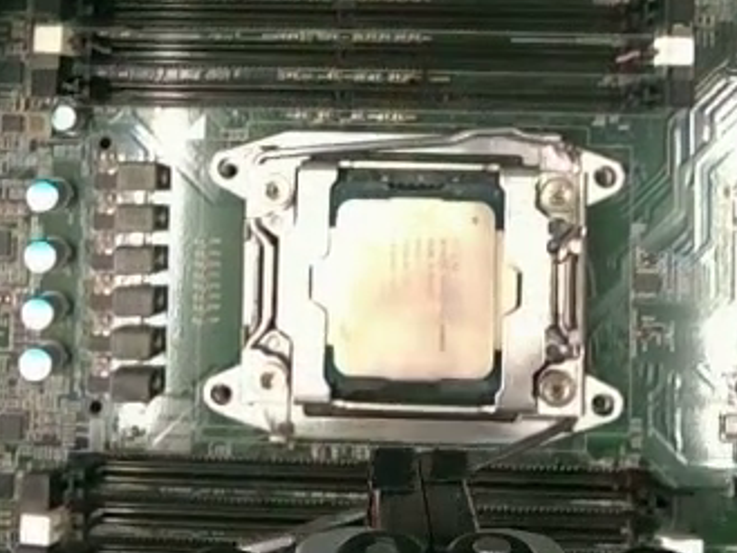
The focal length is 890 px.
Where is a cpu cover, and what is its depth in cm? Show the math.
Location: (532, 274)
Edge pixels: (246, 287), (584, 290)
Span in pixels = sqrt((584 - 246)^2 + (290 - 287)^2) = 338 px
True span ≈ 8.2 cm
Depth = focal length * true span / span in pixels = 890 * 8.2 / 338 = 21.6 cm
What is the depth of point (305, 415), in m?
0.22
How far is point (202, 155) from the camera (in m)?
0.22
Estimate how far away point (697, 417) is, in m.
0.22
